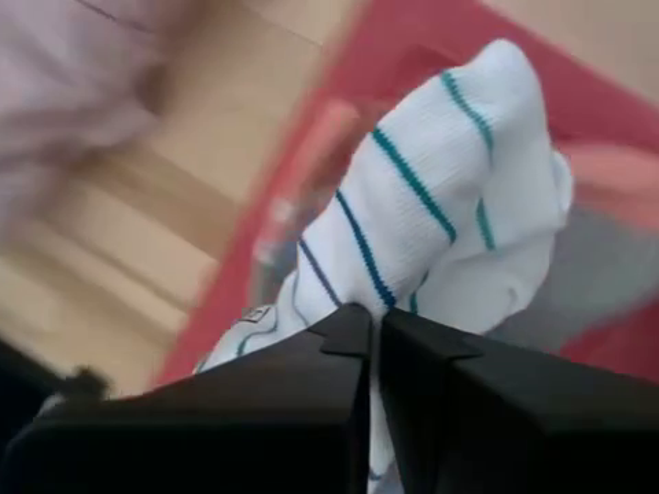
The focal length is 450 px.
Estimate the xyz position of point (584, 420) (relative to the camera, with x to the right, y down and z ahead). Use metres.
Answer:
(0.022, 0.015, 0.038)

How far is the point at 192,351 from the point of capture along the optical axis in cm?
30.1

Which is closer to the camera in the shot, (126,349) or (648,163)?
(648,163)

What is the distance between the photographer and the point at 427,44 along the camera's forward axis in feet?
0.711

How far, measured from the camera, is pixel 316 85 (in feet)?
0.777

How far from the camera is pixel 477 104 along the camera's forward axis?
102mm

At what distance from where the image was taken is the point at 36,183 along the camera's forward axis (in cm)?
24.7

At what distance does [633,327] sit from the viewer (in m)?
0.209

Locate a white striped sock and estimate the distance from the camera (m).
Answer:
[441,179], 0.098 m

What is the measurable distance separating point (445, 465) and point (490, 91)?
3.18 inches

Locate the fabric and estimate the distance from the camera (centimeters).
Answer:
(391, 291), 10.0 centimeters

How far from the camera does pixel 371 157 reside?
0.103 metres

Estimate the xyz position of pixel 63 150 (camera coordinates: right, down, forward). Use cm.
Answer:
(-14.7, -5.4, 24.6)

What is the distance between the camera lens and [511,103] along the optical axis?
102mm

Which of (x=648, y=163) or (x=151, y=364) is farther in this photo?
(x=151, y=364)

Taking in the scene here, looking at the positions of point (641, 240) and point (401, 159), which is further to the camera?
point (641, 240)

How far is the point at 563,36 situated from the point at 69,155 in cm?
26.5

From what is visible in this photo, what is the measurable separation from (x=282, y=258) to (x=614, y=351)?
6.57 inches

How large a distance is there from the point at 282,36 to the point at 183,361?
0.216 meters
